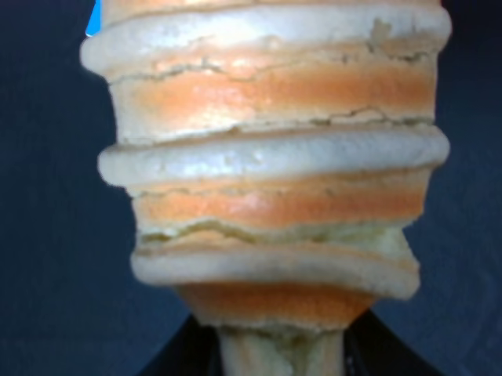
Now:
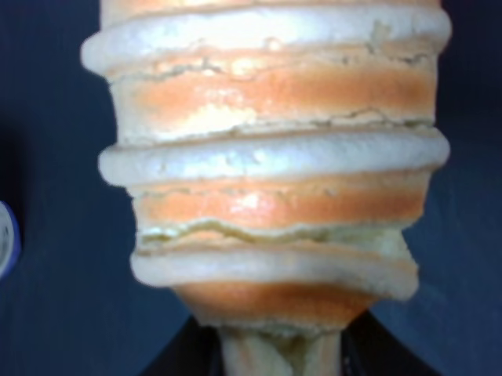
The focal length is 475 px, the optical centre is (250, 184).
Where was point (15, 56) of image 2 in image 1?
out of view
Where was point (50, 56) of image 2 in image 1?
out of view
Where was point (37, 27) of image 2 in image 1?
out of view
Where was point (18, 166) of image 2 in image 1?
out of view
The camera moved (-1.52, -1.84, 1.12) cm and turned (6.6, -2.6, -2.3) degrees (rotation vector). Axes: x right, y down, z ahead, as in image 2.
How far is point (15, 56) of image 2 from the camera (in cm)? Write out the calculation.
In image 1: out of view, so can't triangulate
Depth ≈ 36.7 cm
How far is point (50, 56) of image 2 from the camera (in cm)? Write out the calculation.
In image 1: out of view, so can't triangulate
Depth ≈ 35.6 cm
